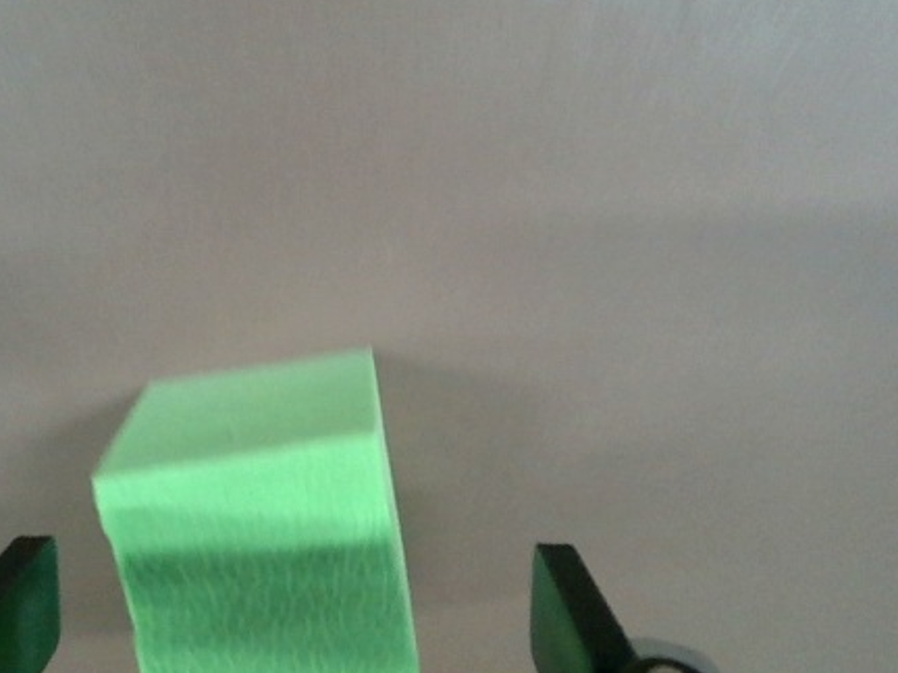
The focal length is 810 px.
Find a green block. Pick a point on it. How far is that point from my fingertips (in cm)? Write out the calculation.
Where the fingertips would meet: pixel (296, 583), depth ≈ 16.4 cm
Green block: pixel (246, 503), depth ≈ 15.7 cm
Ahead = object depth − fingertip depth = 15.7 − 16.4 = -0.7 cm
Right of the fingertips ≈ -0.9 cm
Down from the fingertips ≈ -1.8 cm
Straight-line distance = √(ahead² + right² + down²) = √((-0.7)² + (-0.9)² + (-1.8)²) = 2.1 cm
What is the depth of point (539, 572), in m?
0.14
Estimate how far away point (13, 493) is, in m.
0.22
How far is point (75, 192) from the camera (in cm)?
20.3
